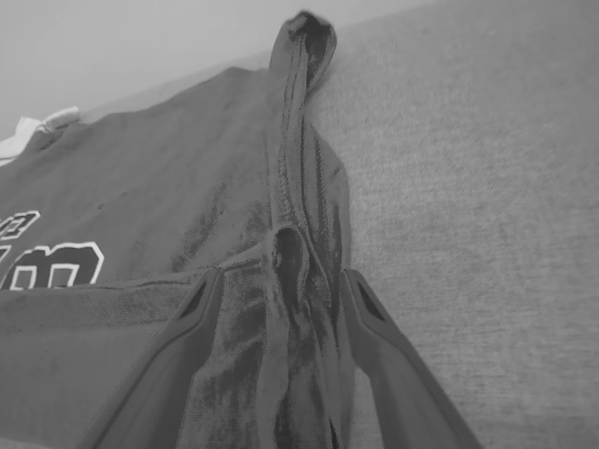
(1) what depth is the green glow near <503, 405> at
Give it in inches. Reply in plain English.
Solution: Around 4.0 inches.
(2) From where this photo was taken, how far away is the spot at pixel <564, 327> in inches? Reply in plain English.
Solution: 4.2 inches.
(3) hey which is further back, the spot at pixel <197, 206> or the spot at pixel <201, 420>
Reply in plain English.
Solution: I think the spot at pixel <197, 206>.
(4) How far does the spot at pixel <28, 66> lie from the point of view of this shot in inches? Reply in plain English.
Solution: Depth: 17.3 inches.
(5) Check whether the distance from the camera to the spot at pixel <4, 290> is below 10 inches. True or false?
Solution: True
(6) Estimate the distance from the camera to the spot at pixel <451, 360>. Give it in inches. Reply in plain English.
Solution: 4.4 inches from the camera.
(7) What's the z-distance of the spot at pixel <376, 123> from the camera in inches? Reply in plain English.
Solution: I'd say 6.9 inches.
